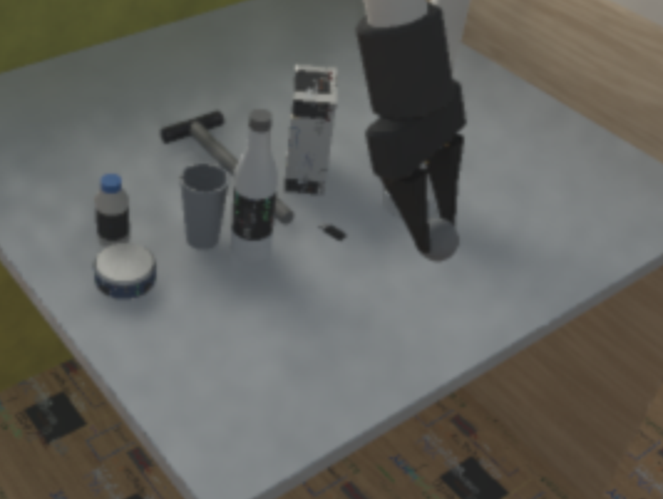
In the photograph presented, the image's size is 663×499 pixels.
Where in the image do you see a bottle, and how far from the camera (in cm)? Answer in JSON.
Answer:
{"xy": [254, 192], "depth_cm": 130.0}

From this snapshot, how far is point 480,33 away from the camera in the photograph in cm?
188.1

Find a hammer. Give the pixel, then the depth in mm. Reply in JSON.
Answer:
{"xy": [214, 147], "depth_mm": 1541}

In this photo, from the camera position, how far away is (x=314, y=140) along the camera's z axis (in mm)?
1447

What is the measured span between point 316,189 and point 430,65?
0.726 metres

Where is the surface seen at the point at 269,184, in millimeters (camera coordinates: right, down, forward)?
(-84, -87, 1300)

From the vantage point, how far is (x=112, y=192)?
1315 millimetres

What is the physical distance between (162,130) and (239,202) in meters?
0.312

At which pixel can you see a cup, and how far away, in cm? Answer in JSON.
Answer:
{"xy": [204, 204], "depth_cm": 132.5}

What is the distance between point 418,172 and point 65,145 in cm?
87.1

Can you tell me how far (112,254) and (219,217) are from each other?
15.9 centimetres

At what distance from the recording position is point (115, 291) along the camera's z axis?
1.282 metres

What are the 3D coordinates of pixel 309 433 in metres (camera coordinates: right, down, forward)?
(-0.027, 0.220, 1.168)

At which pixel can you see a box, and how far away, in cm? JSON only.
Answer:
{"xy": [311, 130], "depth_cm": 143.6}

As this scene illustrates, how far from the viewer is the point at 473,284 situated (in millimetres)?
1401

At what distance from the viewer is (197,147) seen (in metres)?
1.576

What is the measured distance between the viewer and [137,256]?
51.68 inches

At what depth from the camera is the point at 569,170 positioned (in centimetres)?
163.9
